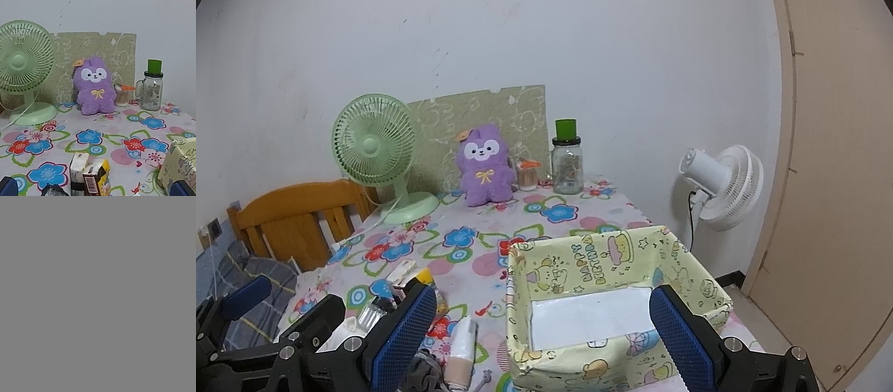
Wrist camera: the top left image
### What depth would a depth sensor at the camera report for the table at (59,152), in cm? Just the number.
44.5

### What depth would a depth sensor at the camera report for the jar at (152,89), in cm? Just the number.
65.0

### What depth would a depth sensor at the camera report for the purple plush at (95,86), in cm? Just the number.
63.3

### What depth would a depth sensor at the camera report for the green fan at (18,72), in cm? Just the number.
46.7

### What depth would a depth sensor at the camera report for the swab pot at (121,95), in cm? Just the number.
69.9

